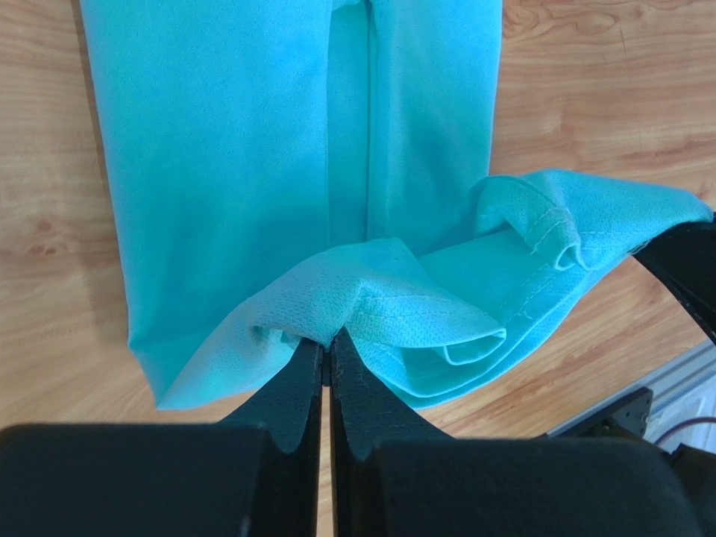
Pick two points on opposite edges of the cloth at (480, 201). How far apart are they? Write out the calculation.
Actual size: about 24.6 cm
Opposite edges: (112, 204), (698, 200)
Size in the image = sqrt((698 - 112)^2 + (204 - 200)^2) = 586 px
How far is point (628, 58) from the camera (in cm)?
37.6
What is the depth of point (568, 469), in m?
0.03
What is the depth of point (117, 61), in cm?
19.6
